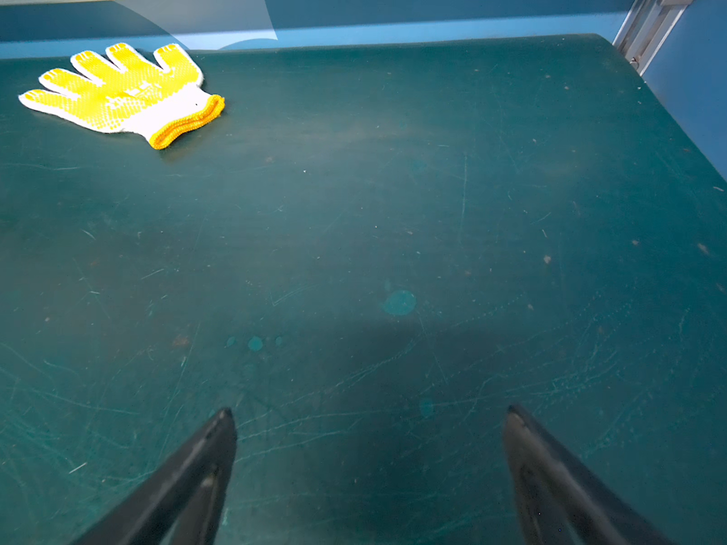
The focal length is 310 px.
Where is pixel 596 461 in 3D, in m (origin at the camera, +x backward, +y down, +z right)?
(-0.143, 0.081, 0.107)

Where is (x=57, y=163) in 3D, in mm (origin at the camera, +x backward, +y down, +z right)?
(-269, -92, -276)

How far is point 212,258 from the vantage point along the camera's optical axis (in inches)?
8.26

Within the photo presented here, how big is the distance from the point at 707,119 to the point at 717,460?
1.039 ft

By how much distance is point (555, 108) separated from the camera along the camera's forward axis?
0.934ft

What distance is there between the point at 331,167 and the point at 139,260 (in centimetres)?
15.5

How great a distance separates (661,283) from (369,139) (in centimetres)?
22.7

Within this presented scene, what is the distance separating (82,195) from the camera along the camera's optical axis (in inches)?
9.70

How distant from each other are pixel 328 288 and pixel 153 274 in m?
0.120

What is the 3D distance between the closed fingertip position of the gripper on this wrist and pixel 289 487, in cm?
7.4

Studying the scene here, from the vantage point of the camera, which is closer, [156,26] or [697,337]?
[697,337]

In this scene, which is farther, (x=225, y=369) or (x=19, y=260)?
(x=19, y=260)

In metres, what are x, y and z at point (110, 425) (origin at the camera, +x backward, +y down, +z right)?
(-0.158, 0.073, -0.131)

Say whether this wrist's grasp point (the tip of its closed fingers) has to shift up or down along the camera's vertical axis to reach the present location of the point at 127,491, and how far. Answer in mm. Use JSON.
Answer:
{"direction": "down", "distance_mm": 46}

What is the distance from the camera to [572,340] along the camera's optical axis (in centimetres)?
17.2

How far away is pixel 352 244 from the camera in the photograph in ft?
0.694

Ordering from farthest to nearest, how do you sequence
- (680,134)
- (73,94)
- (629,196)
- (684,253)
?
1. (73,94)
2. (680,134)
3. (629,196)
4. (684,253)

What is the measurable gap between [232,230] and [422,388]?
164 millimetres

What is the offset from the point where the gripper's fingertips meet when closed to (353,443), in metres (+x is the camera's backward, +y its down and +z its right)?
(-0.055, 0.029, -0.009)

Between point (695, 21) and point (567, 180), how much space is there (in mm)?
263

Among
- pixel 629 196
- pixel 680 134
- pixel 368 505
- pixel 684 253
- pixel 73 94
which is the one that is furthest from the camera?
pixel 73 94

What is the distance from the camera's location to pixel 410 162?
0.827 feet

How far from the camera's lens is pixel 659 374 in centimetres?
16.2

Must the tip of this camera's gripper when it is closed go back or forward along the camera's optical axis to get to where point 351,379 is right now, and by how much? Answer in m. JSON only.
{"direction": "forward", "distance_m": 0.070}

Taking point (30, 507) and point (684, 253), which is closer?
point (30, 507)

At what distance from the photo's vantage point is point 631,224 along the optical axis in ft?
0.696

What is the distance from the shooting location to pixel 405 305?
0.187m
